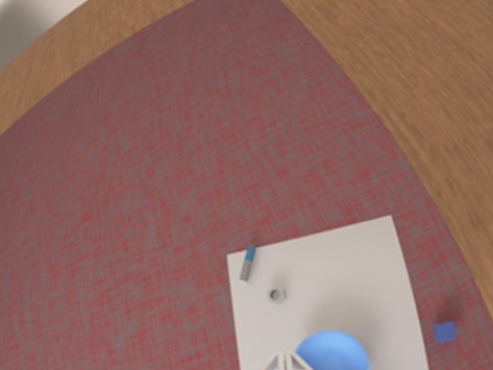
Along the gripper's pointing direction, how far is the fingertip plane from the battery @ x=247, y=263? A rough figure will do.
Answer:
0.26 m in the pointing direction.
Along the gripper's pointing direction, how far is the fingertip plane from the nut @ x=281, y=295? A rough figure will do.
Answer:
0.22 m in the pointing direction.
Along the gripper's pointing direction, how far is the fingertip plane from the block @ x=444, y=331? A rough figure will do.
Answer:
0.14 m in the pointing direction.
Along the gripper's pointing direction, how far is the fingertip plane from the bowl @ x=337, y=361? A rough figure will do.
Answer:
0.17 m in the pointing direction.
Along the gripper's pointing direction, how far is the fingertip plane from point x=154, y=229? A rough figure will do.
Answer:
0.34 m in the pointing direction.
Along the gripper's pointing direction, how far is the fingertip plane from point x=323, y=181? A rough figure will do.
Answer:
0.31 m in the pointing direction.
